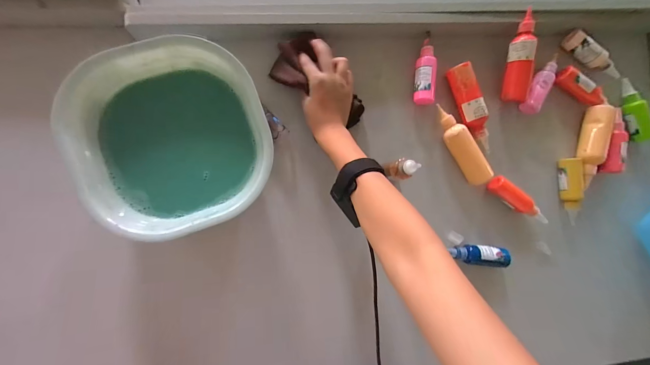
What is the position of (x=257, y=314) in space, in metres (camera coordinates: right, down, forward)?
(-0.109, 0.214, 0.461)

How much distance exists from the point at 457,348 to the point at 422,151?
1.076 ft

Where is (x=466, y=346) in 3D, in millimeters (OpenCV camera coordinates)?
(94, 110, 190)

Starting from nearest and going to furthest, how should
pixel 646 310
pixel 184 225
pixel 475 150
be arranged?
pixel 184 225 → pixel 475 150 → pixel 646 310

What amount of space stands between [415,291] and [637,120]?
0.570 metres

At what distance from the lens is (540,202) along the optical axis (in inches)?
19.67

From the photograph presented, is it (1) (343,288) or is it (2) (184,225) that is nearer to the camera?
(2) (184,225)

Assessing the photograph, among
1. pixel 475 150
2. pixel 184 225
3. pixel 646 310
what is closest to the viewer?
pixel 184 225

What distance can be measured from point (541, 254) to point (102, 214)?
674 mm

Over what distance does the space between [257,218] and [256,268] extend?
0.270ft

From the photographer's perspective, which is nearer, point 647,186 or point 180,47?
point 180,47

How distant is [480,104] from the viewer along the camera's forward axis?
0.450m

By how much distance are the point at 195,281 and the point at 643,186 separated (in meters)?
0.819

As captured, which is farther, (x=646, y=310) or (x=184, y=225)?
(x=646, y=310)

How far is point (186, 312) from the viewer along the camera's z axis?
17.42 inches

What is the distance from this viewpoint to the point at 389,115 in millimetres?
480

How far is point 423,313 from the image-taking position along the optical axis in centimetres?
22.5

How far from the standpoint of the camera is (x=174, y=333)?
1.431 feet

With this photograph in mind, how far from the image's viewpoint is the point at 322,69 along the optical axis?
407 millimetres

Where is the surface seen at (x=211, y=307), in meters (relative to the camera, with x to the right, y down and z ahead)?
(-0.179, 0.198, 0.450)

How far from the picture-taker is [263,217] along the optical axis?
18.31 inches

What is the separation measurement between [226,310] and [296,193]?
0.710 feet

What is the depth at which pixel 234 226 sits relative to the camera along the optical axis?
45.8 cm
